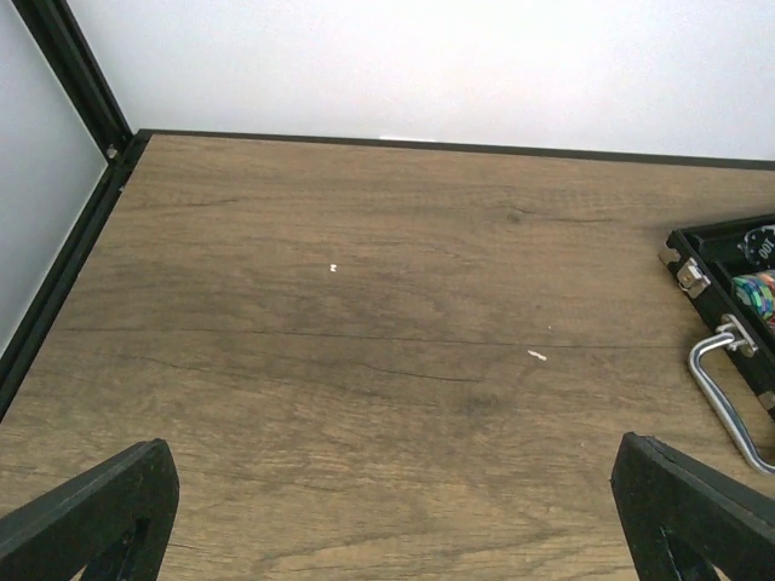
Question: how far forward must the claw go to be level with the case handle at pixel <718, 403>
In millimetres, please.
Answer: approx. 205 mm

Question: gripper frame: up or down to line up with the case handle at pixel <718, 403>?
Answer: down

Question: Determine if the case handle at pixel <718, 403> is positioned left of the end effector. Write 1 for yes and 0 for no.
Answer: 0

